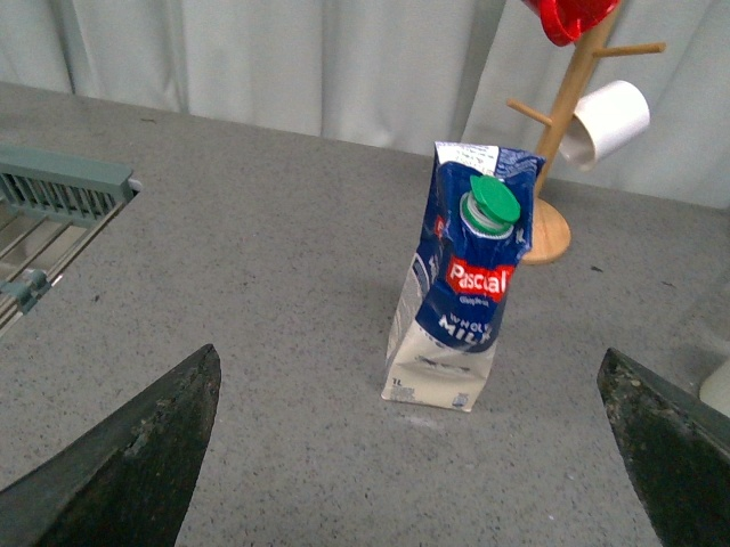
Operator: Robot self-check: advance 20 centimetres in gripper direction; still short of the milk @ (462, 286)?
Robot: no
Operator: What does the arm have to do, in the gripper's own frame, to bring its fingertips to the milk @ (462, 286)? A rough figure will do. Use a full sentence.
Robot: It's 4 centimetres right, 6 centimetres down and 14 centimetres forward in the gripper's frame.
